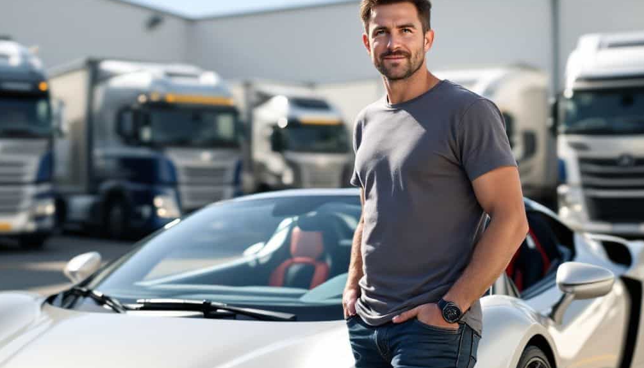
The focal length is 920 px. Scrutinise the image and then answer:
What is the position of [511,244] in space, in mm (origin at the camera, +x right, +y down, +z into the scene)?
(426, 137, 2094)

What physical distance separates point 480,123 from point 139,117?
588 inches

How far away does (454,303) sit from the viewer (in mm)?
2054

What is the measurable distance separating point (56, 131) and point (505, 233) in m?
14.3

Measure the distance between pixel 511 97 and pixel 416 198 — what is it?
56.1ft

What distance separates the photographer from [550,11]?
26734 mm

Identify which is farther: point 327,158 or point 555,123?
point 327,158

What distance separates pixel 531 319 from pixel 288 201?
123 cm

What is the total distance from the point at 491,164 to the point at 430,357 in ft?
1.49

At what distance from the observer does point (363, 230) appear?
2336mm

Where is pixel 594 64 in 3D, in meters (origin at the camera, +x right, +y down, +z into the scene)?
(4.57, -2.00, 15.58)

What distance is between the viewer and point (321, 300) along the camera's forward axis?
323 cm

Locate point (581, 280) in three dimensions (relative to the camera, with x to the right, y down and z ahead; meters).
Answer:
(0.88, 0.33, 3.18)

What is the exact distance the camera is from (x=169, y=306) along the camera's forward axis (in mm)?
3184

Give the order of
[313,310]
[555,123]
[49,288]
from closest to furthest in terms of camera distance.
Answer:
[313,310] < [49,288] < [555,123]

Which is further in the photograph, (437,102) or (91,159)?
(91,159)

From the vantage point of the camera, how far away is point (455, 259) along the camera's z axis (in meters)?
2.13

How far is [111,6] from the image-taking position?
3140 cm

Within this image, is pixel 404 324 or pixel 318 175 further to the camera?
pixel 318 175

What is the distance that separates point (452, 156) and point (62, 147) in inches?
680

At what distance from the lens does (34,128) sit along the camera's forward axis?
15081 mm

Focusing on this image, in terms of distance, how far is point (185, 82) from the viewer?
17.2 m

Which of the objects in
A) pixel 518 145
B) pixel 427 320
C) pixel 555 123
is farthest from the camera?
pixel 518 145
